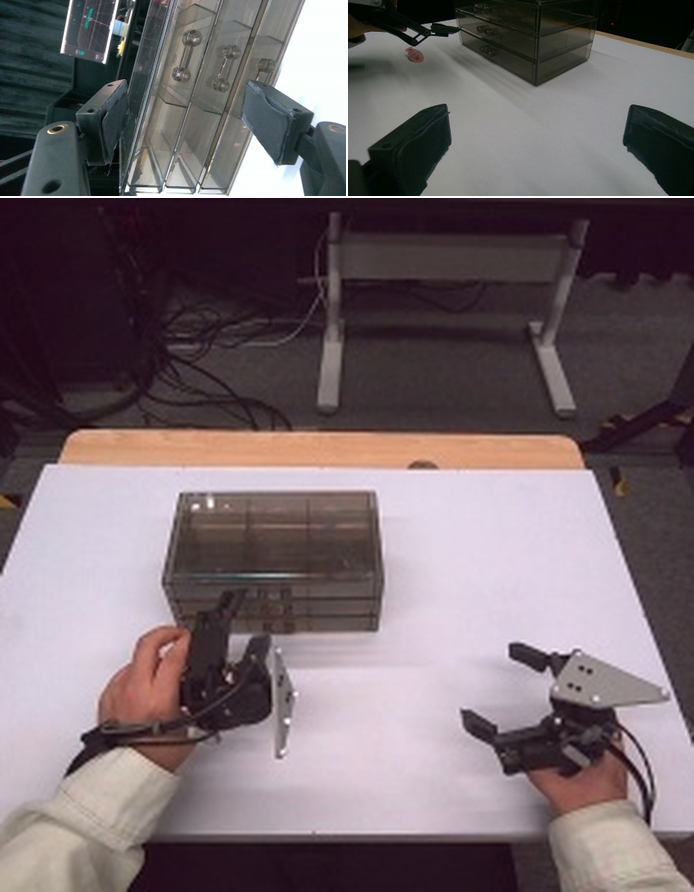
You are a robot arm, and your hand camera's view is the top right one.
Q1. Measure how far point [421, 100] and the drawer box located at [528, 36] are from each other.
A1. 0.156 m

Q2. Determine whether the drawer box located at [528, 36] is positioned at a distance of less than 0.43 m from the camera.
A2. yes

Q3. How far is point [405, 95] from me, looking through this camera?
A3. 0.230 m

